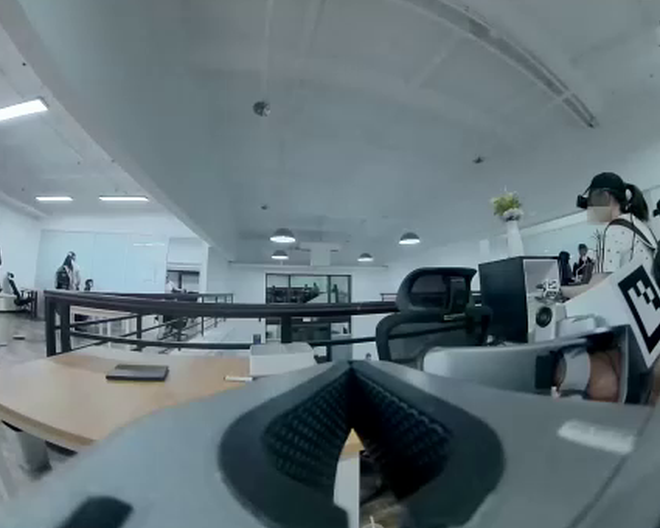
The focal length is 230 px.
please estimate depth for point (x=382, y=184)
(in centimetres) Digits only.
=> 488.4
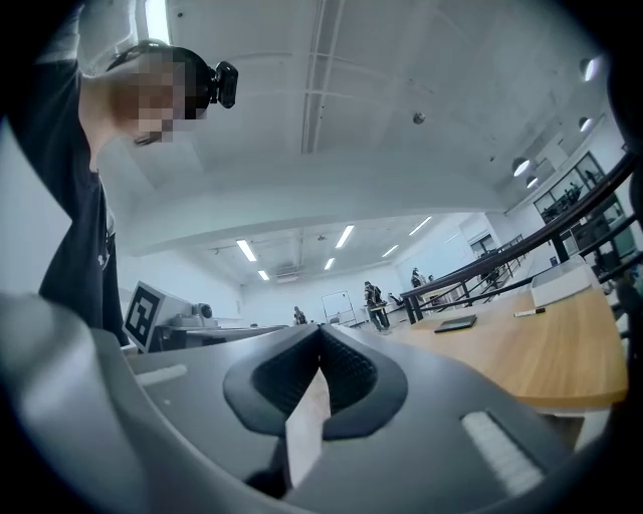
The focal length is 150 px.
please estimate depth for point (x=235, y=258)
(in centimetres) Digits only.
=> 471.9
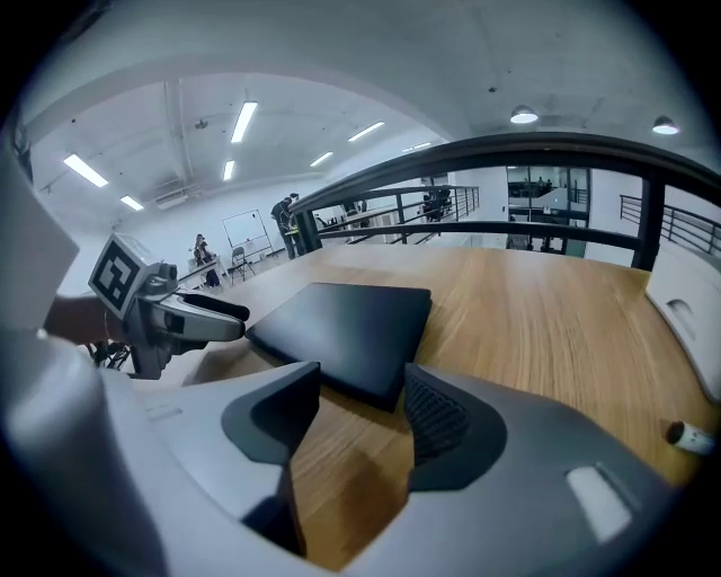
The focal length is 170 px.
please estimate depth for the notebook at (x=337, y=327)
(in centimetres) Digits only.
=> 18.4
